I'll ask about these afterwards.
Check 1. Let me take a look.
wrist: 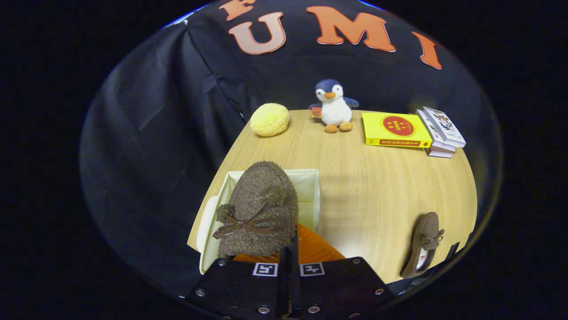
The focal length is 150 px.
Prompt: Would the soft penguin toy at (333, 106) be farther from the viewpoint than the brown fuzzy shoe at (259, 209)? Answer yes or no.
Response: yes

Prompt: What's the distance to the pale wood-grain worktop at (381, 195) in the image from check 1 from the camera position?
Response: 34.7 cm

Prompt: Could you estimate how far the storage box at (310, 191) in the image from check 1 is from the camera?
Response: 29.1 cm

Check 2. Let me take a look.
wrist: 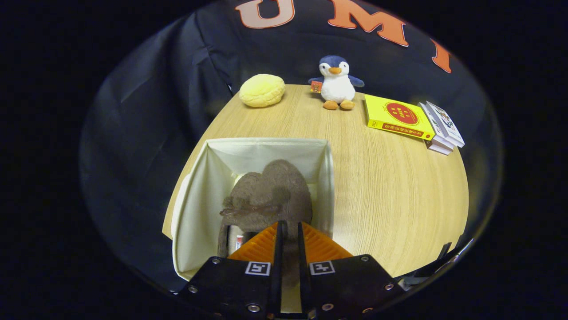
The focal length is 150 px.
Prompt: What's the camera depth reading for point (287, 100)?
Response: 51.9 cm

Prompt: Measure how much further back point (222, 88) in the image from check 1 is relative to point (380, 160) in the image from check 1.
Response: 33.7 cm

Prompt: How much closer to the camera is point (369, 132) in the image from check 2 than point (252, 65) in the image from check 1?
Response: 21.2 cm

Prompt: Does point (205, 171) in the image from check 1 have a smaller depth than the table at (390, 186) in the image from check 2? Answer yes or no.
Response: no

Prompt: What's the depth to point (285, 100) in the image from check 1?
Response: 79.2 cm

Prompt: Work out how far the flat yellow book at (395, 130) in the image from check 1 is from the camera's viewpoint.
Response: 41.4 cm

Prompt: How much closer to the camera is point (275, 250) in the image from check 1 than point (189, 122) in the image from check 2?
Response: 66.4 cm

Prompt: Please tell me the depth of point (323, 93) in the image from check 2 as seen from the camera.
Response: 44.4 cm

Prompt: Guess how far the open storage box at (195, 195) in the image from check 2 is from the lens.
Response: 19.2 cm

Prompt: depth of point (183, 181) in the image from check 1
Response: 71.8 cm

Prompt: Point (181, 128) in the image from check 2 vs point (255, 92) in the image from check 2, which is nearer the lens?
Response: point (255, 92) in the image from check 2

